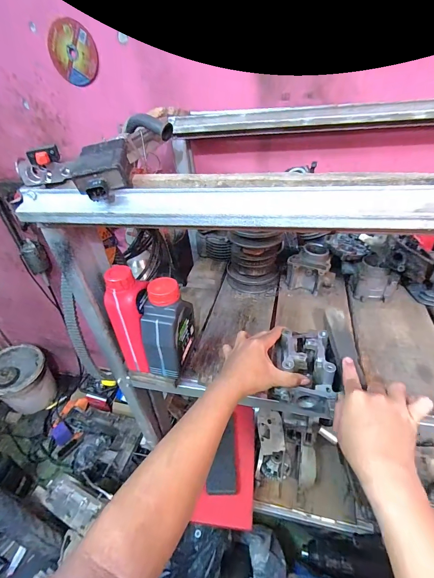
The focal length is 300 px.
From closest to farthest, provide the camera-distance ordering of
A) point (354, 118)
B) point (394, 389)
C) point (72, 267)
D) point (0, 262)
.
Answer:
point (394, 389) → point (72, 267) → point (354, 118) → point (0, 262)

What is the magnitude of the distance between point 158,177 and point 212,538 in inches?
45.80

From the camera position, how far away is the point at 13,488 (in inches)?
52.93

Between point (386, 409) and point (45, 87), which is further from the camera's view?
point (45, 87)

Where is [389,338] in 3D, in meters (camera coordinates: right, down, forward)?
(0.366, 0.105, 0.636)

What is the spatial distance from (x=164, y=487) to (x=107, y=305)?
286mm

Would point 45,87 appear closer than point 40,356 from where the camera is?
Yes

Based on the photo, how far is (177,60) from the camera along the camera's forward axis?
2.574 ft

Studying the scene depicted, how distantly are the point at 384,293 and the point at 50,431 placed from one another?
1727mm

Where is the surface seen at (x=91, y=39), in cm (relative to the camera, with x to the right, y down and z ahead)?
(-32.4, -64.7, 77.9)

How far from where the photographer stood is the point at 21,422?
1680 millimetres

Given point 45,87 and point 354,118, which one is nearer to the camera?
point 354,118

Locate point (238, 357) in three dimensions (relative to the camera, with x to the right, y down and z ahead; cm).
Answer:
(3.4, 10.9, 48.0)

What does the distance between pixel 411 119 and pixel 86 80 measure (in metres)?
0.834

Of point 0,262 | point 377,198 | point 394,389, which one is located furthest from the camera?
point 0,262

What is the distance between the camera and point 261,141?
33.24 inches

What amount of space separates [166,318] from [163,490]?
0.817 feet

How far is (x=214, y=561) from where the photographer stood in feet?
3.168

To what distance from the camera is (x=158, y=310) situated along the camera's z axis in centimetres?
51.8

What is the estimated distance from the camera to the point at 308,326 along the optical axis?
0.671 meters

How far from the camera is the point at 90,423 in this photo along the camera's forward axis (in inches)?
60.26

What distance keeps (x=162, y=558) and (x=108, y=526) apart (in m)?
0.069

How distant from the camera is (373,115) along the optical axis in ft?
2.163
